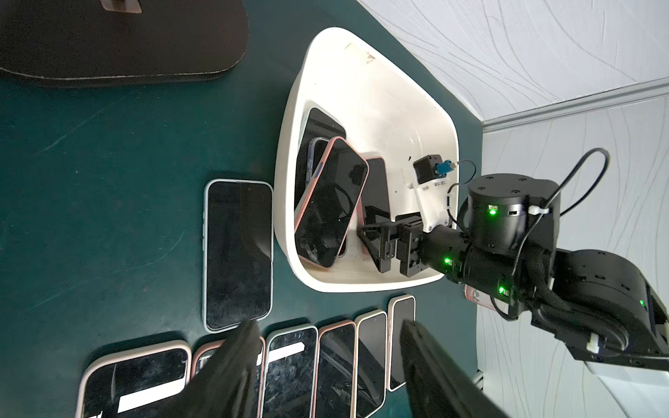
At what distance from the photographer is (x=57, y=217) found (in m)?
0.177

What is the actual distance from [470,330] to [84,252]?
80.1 centimetres

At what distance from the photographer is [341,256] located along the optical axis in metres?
0.337

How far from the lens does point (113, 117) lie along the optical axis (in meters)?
0.196

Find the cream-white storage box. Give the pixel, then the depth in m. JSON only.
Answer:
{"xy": [362, 108], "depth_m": 0.379}

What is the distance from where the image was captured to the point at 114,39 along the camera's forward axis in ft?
0.606

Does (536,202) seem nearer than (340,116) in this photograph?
Yes

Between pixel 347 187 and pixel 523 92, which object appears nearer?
pixel 347 187

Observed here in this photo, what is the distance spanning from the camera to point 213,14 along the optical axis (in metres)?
0.231

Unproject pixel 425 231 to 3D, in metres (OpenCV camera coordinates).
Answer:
(0.121, 0.034, 0.301)

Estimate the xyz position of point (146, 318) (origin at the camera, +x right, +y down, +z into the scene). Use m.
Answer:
(-0.165, 0.098, 0.210)

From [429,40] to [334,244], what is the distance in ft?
1.421

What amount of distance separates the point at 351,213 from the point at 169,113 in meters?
0.220

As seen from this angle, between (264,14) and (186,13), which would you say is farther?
(264,14)

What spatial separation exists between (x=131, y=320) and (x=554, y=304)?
1.200 feet

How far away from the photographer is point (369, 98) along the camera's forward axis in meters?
0.366

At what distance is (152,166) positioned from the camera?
0.698 feet

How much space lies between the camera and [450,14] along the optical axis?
0.407 m
